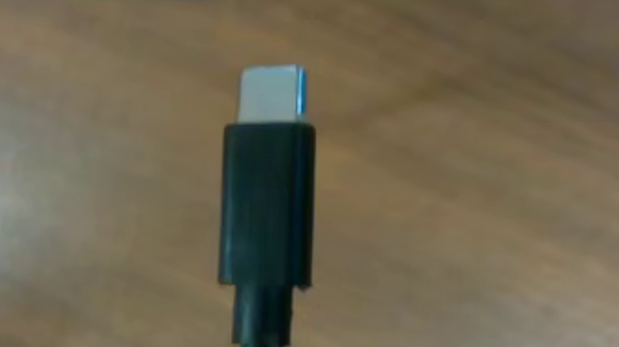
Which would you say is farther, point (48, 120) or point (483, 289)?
point (48, 120)

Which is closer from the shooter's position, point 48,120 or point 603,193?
point 603,193

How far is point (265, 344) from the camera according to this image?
73mm

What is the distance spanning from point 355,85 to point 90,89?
0.17m

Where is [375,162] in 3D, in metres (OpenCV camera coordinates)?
(0.038, -0.006, 0.357)

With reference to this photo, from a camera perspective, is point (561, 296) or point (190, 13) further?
point (190, 13)

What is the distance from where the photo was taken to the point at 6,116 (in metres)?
0.37

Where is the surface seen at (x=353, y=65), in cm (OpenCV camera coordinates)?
(2.5, -6.3, 36.3)

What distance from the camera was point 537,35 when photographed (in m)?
0.36

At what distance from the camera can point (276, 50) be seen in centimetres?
36.6

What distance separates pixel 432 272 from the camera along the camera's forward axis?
1.150ft

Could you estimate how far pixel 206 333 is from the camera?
0.35m

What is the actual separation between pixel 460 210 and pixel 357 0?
0.448 feet

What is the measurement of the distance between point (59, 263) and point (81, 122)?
9.1 cm

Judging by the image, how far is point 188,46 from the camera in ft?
1.21

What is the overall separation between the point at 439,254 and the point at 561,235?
67 mm

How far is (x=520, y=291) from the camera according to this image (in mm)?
347

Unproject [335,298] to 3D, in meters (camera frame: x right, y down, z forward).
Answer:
(0.015, 0.075, 0.352)

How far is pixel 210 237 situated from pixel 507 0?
220 mm

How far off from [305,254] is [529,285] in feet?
0.99

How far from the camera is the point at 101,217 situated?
14.36 inches
